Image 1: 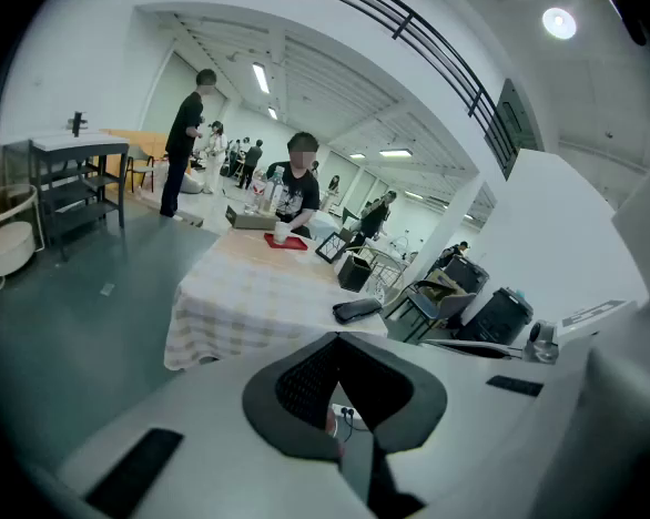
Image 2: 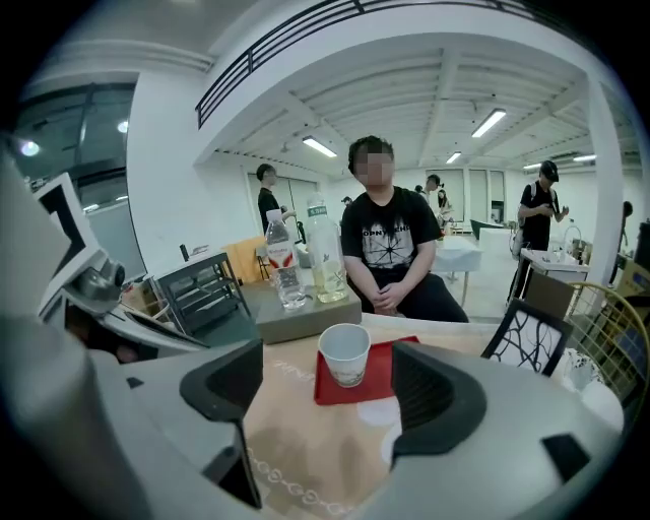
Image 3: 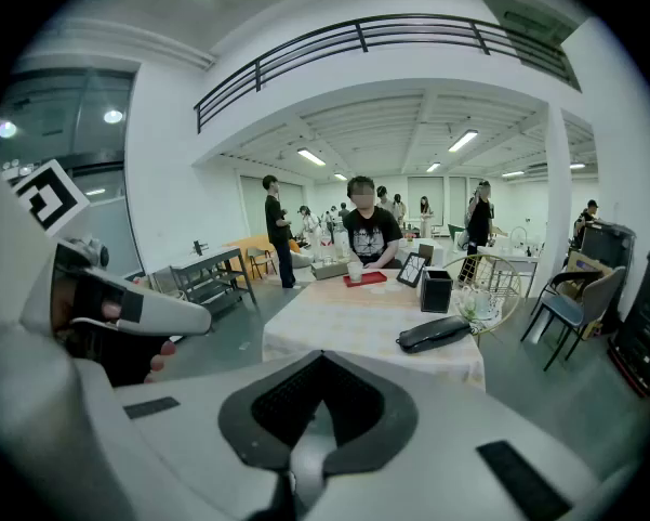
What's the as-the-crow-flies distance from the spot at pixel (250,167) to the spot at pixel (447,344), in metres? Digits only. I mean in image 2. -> 4.04
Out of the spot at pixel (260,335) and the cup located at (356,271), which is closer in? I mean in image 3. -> cup located at (356,271)
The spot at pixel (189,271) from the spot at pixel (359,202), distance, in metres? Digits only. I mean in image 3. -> 1.61
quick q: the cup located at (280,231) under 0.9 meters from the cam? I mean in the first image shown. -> yep
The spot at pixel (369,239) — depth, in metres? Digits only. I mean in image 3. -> 1.25
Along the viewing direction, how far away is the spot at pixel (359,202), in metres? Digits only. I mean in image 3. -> 1.17
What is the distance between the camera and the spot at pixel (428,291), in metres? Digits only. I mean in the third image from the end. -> 1.88
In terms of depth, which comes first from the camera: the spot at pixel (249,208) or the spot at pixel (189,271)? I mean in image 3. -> spot at pixel (189,271)
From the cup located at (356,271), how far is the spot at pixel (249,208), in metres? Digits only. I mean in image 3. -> 3.74
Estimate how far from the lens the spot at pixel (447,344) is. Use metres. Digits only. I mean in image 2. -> 0.23
